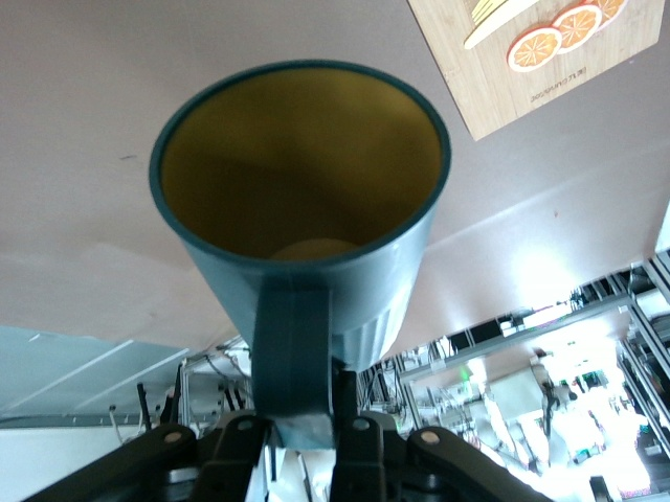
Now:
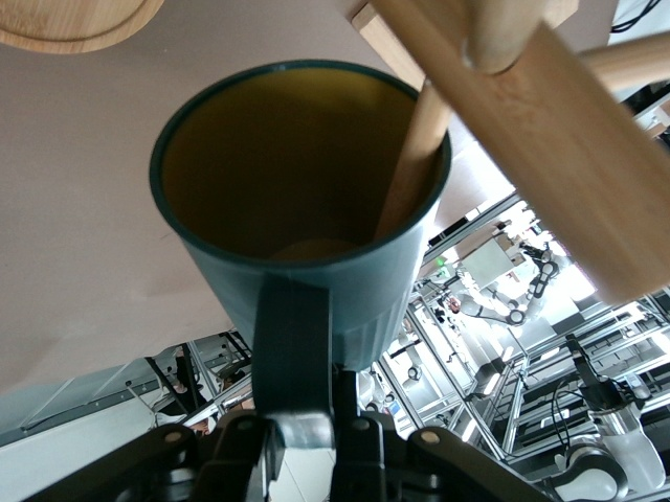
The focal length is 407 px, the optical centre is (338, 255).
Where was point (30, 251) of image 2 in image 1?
out of view
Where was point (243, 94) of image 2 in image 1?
moved
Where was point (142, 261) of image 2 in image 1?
[96, 183]
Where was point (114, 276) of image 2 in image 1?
[60, 189]
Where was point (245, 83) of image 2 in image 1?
moved
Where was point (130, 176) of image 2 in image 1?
[82, 32]
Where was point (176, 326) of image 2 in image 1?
[137, 309]
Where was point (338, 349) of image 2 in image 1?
moved
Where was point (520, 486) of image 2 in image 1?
on the gripper
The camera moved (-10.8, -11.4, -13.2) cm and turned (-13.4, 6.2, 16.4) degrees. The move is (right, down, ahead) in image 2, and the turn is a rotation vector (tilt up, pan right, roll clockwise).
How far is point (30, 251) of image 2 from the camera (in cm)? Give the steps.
Same point in image 1: out of view, so can't triangulate
Depth ≈ 43.2 cm
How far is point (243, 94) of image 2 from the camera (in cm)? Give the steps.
Same point in image 1: it moved, so can't triangulate
Depth ≈ 12.4 cm
